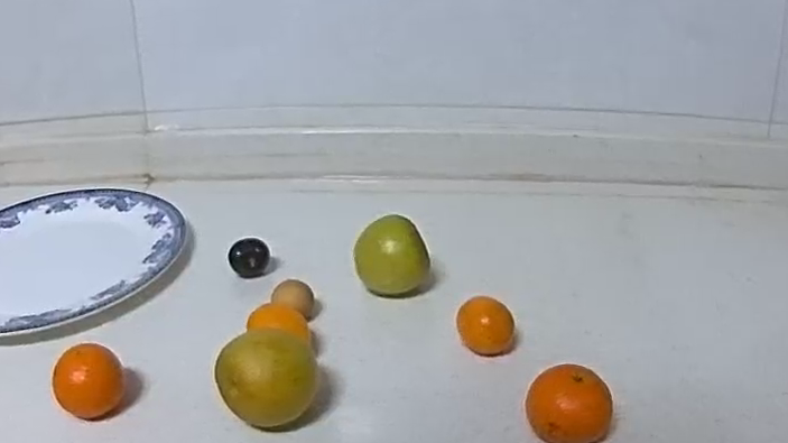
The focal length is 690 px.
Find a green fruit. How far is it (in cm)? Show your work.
Location: (388, 251)
Opposite edges: (377, 219), (403, 296)
Size in pixels = √((403 - 377)² + (296 - 219)²) = 81 px
Physical size ≈ 5.0 cm
Depth = focal length × physical size / size in pixels = 690 × 5.0 / 81 = 42.6 cm
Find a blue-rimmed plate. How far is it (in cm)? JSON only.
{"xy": [46, 261], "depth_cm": 49.2}
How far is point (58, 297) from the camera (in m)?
0.45
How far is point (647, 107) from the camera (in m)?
0.58
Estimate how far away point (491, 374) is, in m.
0.37
